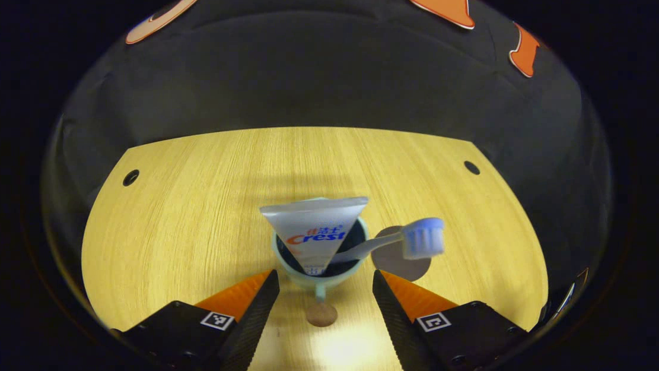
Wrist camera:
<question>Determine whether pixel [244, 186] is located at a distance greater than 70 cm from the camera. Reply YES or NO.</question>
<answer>NO</answer>
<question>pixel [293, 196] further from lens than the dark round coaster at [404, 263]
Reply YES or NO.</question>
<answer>YES</answer>
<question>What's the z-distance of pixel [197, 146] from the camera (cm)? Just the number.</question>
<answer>40.0</answer>
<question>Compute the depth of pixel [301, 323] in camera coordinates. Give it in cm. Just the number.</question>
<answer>18.1</answer>
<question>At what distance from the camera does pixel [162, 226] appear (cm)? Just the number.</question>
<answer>24.0</answer>
